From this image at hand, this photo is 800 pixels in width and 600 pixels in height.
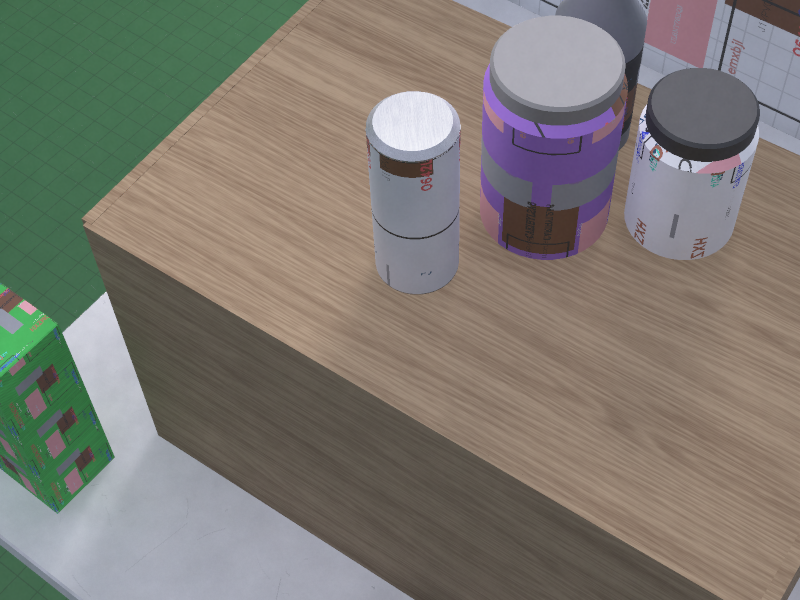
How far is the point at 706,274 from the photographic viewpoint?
0.843 metres

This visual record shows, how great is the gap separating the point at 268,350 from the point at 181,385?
166 mm

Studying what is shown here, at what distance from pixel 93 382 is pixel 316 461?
0.962 ft

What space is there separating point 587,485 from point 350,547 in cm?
31.0

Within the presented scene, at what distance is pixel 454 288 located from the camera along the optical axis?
0.843 meters

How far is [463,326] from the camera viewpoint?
0.826m

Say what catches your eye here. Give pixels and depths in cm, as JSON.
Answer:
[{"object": "can", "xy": [415, 190], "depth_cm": 75.3}]

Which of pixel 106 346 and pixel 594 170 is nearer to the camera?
pixel 594 170

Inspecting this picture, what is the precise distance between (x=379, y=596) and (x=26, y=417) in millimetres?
296

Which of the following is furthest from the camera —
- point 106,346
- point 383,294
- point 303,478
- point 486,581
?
point 106,346

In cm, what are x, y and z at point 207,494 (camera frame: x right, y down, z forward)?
(-15.5, 15.7, 107.7)

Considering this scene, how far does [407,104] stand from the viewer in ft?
2.468

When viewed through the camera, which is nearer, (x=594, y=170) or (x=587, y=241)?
(x=594, y=170)

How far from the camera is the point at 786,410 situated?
30.90 inches

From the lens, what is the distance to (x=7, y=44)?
2.536 m

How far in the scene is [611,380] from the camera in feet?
2.625

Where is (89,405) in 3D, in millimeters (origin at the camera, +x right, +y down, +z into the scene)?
(-238, 81, 1026)

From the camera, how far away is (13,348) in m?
0.928
